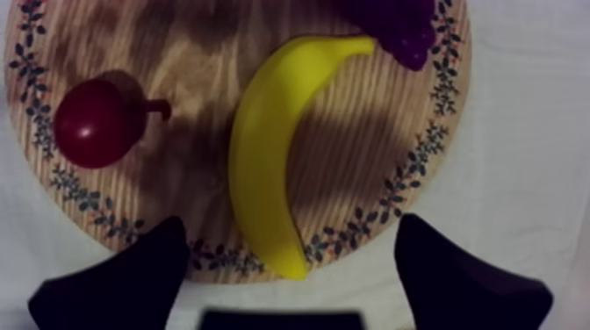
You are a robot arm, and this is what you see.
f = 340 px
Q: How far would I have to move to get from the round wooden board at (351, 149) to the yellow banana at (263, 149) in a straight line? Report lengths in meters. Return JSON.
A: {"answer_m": 0.064}
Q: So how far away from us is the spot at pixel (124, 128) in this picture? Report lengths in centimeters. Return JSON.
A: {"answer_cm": 15.2}
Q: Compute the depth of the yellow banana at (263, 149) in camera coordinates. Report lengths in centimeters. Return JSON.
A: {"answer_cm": 16.8}
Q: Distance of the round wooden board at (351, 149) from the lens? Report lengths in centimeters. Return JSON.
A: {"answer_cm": 20.9}
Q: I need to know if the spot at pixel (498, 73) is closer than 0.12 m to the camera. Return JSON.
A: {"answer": false}
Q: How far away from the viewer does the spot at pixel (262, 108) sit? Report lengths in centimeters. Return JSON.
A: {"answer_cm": 16.4}
